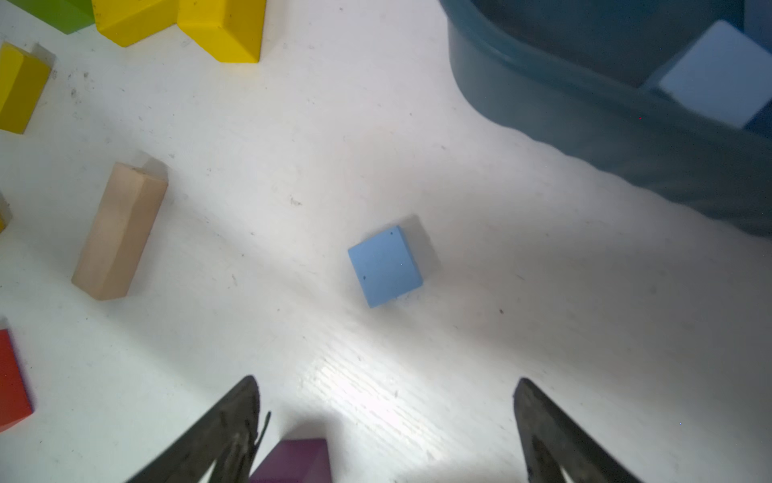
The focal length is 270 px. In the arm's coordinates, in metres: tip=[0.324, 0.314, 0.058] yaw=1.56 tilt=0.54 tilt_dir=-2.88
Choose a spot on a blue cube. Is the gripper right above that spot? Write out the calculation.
Blue cube: at (382, 257)
Where the gripper would land: (403, 348)
Error right in the image ≈ -0.008 m
Error up in the image ≈ 0.045 m
Image right, in the arm's axes = (cos(yaw), sin(yaw)) = (cos(1.56), sin(1.56)) = (0.011, 1.000)
Image up, in the arm's axes = (-sin(yaw), cos(yaw)) = (-1.000, 0.011)
Move = error right × image right + error up × image up = -0.008 × (0.011, 1.000) + 0.045 × (-1.000, 0.011) = (-0.045, -0.008) m
New position = tip + move = (0.324, 0.314) + (-0.045, -0.008) = (0.279, 0.306) m
Length of the move = √((-0.045)² + (-0.008)²) = 0.046 m
Lined up (within 0.02 m)? 0.046 ≥ 0.02, so no
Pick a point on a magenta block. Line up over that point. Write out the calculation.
Magenta block: at (296, 461)
Where the gripper would land: (403, 348)
Error right in the image ≈ -0.050 m
Error up in the image ≈ -0.048 m
Image right, in the arm's axes = (cos(yaw), sin(yaw)) = (cos(1.56), sin(1.56)) = (0.011, 1.000)
Image up, in the arm's axes = (-sin(yaw), cos(yaw)) = (-1.000, 0.011)
Move = error right × image right + error up × image up = -0.050 × (0.011, 1.000) + (-0.048) × (-1.000, 0.011) = (0.047, -0.051) m
New position = tip + move = (0.324, 0.314) + (0.047, -0.051) = (0.371, 0.263) m
Length of the move = √(0.047² + (-0.051)²) = 0.069 m
Lined up to begin with (within 0.02 m)? 0.069 ≥ 0.02, so no
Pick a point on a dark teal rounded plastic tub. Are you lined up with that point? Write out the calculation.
Dark teal rounded plastic tub: at (679, 155)
Where the gripper would land: (403, 348)
Error right in the image ≈ 0.097 m
Error up in the image ≈ 0.078 m
Image right, in the arm's axes = (cos(yaw), sin(yaw)) = (cos(1.56), sin(1.56)) = (0.011, 1.000)
Image up, in the arm's axes = (-sin(yaw), cos(yaw)) = (-1.000, 0.011)
Move = error right × image right + error up × image up = 0.097 × (0.011, 1.000) + 0.078 × (-1.000, 0.011) = (-0.077, 0.098) m
New position = tip + move = (0.324, 0.314) + (-0.077, 0.098) = (0.247, 0.412) m
Length of the move = √((-0.077)² + 0.098²) = 0.125 m
Lined up (within 0.02 m)? 0.125 ≥ 0.02, so no
